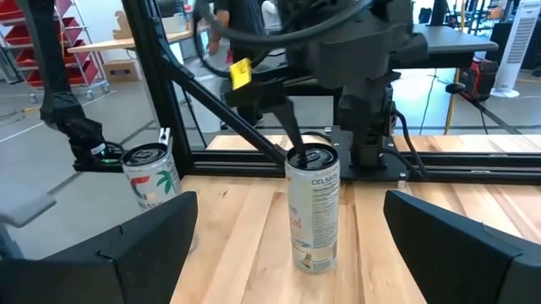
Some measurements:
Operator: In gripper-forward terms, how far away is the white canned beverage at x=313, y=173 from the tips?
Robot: around 5.7 in
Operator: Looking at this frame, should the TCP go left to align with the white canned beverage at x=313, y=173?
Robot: no
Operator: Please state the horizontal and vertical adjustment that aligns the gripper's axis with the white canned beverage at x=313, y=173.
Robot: right: 1.3 in / down: 2.2 in
